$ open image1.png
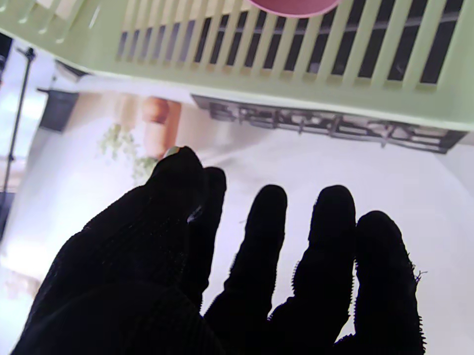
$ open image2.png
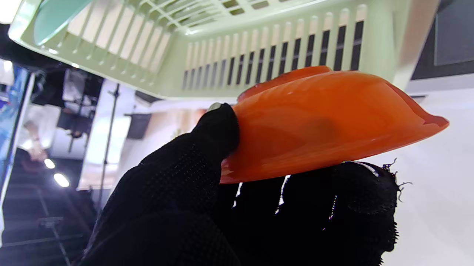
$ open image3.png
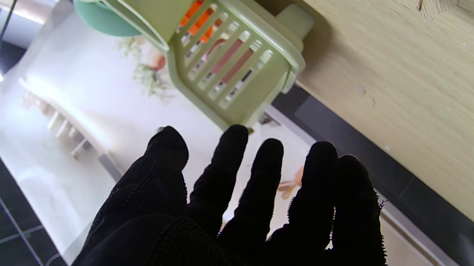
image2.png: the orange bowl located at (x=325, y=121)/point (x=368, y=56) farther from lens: Point (x=368, y=56)
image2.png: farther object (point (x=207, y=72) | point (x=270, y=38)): Point (x=207, y=72)
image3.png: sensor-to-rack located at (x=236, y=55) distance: 0.27 metres
